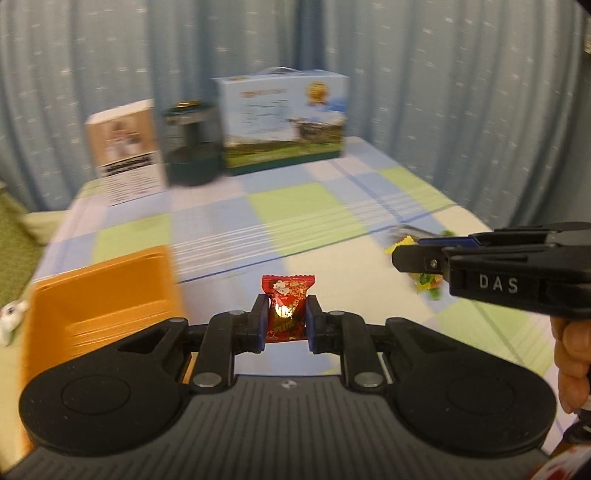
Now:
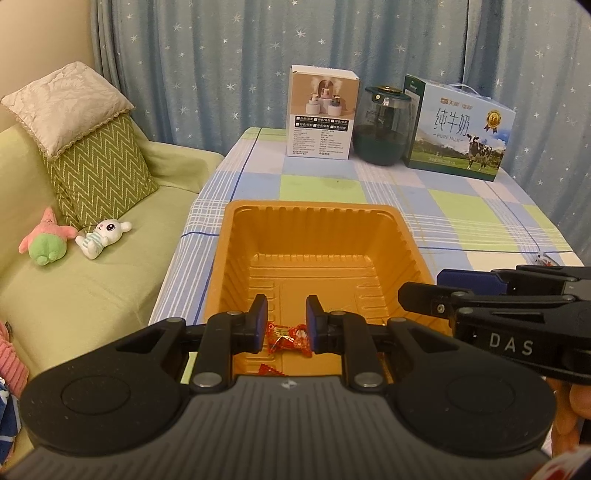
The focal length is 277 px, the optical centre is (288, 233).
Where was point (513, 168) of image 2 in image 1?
[374, 132]
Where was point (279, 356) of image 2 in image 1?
hidden
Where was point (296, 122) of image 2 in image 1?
[105, 172]
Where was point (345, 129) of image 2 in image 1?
[153, 162]
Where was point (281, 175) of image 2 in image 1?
[98, 232]
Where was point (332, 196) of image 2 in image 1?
[139, 241]
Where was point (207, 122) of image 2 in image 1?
[69, 180]
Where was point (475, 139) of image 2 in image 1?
[300, 121]
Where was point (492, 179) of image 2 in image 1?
[338, 155]
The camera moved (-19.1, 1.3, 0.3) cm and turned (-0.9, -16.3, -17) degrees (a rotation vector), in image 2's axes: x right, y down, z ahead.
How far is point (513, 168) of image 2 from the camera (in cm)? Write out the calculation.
Same point in image 1: (374, 132)
Lens distortion: too large to triangulate
Depth ≈ 68.4 cm
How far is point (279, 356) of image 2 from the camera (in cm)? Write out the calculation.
Same point in image 1: hidden, so can't triangulate
Depth ≈ 25.1 cm
